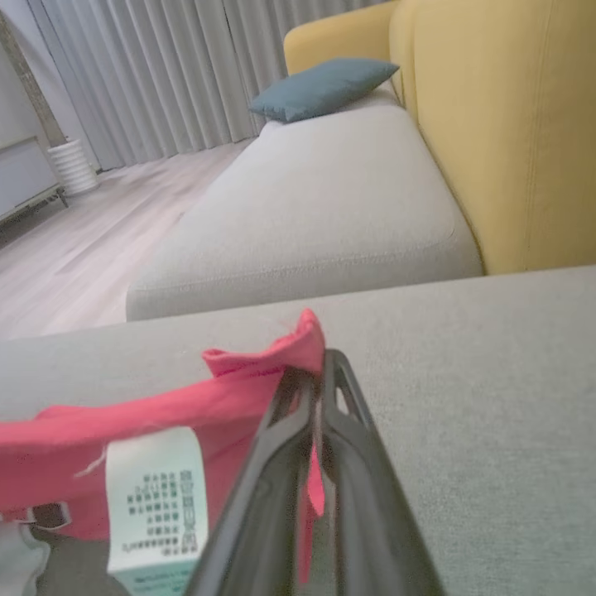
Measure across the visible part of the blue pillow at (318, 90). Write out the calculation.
Physical span ≈ 51.8 cm
Endpoints: (262, 114), (388, 62)
Span in pixels = √((388 − 262)² + (114 − 62)²) = 136 px
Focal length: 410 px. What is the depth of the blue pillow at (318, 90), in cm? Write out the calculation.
Distance from the camera = focal length × physical span / span in pixels = 410 × 51.8 / 136 = 156.2 cm
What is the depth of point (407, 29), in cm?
134.6
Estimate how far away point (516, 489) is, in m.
0.207
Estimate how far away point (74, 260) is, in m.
1.902
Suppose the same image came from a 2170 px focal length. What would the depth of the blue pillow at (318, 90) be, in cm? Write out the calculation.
Distance from the camera = focal length × physical span / span in pixels = 2170 × 51.8 / 136 = 826.5 cm
